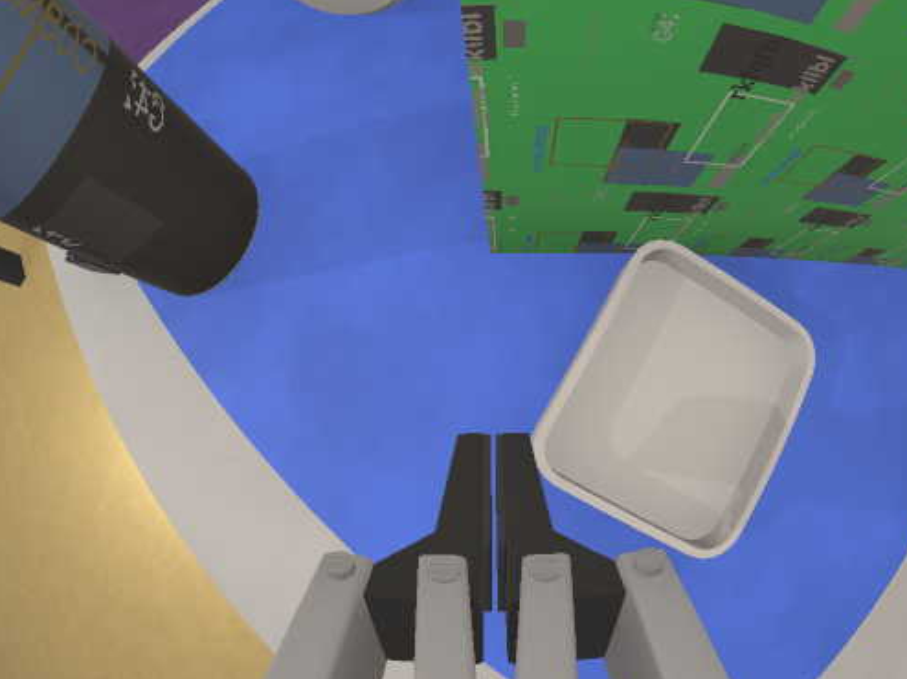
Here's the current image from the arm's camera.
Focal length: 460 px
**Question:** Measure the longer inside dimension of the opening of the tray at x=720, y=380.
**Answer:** 2.8 in.

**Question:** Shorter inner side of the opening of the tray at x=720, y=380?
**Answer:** 2.5 in.

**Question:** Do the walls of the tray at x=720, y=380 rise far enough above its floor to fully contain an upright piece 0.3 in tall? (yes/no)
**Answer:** Yes.

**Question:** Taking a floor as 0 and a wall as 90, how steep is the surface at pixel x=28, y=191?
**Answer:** 90°.

